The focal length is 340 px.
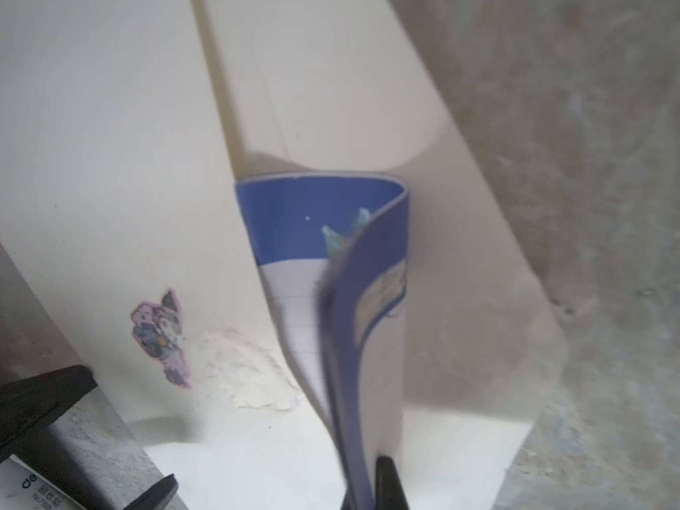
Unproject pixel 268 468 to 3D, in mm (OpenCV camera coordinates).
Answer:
(-28, 80, 134)

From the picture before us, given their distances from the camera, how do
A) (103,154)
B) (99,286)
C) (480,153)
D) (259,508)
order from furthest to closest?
(259,508), (99,286), (103,154), (480,153)

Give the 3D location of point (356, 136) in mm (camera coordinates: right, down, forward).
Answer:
(4, -24, 76)

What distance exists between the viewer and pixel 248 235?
0.092 m

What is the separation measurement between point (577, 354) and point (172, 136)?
4.44 inches

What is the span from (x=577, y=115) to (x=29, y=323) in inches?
7.48

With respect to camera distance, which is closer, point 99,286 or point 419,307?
point 419,307

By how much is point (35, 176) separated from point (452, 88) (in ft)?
0.383

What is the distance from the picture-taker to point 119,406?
0.148 m

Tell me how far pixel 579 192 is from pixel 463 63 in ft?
0.114

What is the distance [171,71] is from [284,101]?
0.027 metres

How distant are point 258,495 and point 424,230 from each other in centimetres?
13.2

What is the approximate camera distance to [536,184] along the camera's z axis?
0.071 meters

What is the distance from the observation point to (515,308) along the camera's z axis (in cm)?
8.2

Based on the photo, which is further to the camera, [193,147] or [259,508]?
[259,508]

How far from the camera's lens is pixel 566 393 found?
0.087 metres

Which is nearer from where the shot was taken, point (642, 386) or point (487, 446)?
point (642, 386)

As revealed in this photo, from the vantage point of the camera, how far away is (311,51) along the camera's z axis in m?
0.073

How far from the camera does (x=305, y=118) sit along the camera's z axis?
3.05 inches

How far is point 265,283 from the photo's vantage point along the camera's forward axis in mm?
97

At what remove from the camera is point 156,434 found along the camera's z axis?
148 mm

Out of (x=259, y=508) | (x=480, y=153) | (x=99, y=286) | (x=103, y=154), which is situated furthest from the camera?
(x=259, y=508)

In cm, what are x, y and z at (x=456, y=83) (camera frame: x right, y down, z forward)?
(2.3, -3.2, 6.9)
